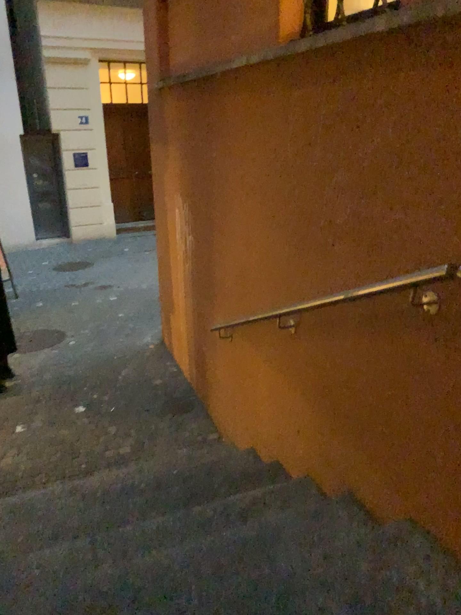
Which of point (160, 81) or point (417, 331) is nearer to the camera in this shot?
point (417, 331)

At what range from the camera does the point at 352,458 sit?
2031 millimetres

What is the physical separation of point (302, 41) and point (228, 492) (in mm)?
2034

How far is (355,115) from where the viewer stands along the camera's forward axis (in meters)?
1.73

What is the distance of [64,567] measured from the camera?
190cm

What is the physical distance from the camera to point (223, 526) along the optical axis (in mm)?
2020

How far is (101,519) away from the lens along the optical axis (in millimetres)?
2391

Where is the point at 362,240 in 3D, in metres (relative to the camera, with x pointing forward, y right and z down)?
(1.79, 0.47, -0.21)

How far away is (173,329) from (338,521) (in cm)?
322

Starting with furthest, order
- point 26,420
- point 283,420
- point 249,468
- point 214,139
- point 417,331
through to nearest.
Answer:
point 26,420
point 214,139
point 249,468
point 283,420
point 417,331

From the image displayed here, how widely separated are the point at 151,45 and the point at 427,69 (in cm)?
359

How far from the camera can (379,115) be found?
5.30 ft

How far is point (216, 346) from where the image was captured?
355 centimetres

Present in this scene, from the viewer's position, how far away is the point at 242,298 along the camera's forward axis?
9.78ft

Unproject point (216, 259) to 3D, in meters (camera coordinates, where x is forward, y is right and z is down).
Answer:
(3.34, -0.09, -0.27)

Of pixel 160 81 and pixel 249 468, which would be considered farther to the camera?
pixel 160 81

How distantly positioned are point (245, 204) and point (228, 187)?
0.27m

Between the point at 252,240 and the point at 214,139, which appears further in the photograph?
the point at 214,139

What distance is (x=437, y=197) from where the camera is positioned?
1.43 meters

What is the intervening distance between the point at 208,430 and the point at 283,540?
2.03 metres

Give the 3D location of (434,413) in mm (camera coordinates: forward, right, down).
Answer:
(1551, 626, 343)

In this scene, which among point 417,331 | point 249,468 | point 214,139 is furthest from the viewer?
point 214,139

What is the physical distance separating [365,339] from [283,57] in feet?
4.08
